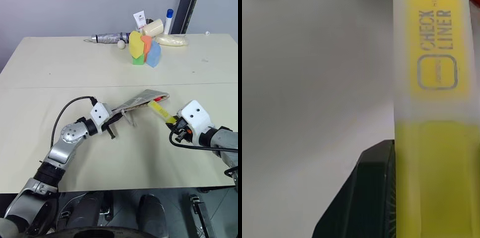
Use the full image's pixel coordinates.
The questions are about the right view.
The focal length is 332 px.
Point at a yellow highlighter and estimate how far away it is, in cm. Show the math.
Location: (436, 44)
Endpoints: (395, 87), (474, 85)
Span in pixels = sqrt((474 - 395)**2 + (87 - 85)**2) = 79 px
Real span ~ 2.3 cm
Depth = focal length * real span / span in pixels = 332 * 2.3 / 79 = 9.7 cm
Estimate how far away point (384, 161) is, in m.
0.077
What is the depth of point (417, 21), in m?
0.104
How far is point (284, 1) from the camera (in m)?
0.172
